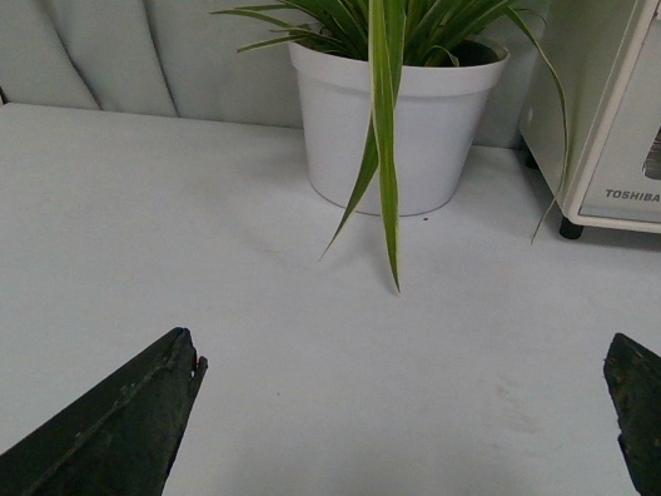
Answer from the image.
[request] Which is the more faraway one, the spot at pixel column 470, row 456 or the spot at pixel column 511, row 348?
[reply] The spot at pixel column 511, row 348.
[request] Range to the spot at pixel column 127, row 274?
[reply] 34.3 cm.
[request] how far away is the spot at pixel column 233, row 107 from the camera in this shot
[reply] 57.2 cm.
[request] Tell which is farther away: the spot at pixel column 319, row 467 or the spot at pixel column 425, row 155.
[reply] The spot at pixel column 425, row 155.
[request] Please report the distance between the lens and the spot at pixel column 552, row 172.
[reply] 40.7 cm.
[request] The spot at pixel column 127, row 274 to the spot at pixel column 319, row 467, how far?
[reply] 19.5 cm.
